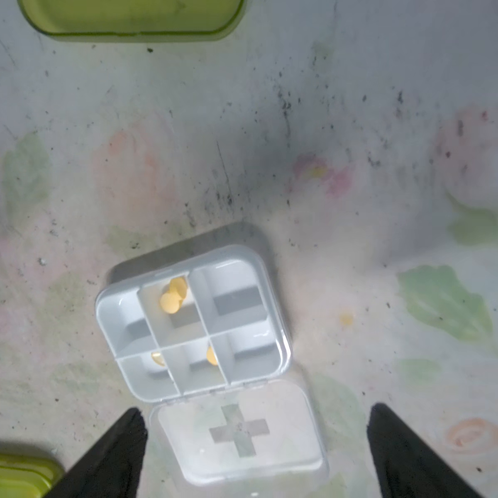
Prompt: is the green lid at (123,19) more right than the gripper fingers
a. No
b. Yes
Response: a.

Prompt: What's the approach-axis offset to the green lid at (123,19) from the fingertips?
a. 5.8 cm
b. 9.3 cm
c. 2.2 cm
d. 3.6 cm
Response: b.

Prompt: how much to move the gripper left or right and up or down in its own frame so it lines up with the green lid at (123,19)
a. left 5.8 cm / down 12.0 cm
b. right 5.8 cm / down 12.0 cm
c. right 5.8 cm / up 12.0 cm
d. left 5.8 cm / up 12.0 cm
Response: d.

